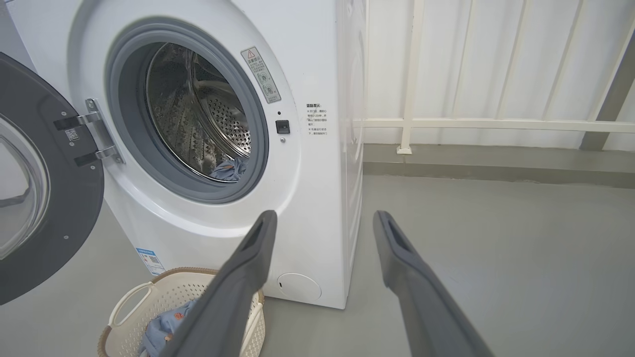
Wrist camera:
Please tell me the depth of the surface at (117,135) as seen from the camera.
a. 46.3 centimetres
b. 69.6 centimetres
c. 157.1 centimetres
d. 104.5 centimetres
a.
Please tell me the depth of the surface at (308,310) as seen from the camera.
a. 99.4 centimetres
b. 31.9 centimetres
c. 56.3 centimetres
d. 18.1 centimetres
c.
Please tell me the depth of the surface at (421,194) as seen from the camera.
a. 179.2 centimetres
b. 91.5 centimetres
b.
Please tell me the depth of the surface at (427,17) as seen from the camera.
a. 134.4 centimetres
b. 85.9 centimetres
b.
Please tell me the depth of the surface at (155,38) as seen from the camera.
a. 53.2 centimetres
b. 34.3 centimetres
b.
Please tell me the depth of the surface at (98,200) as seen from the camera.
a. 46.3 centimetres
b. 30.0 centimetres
a.
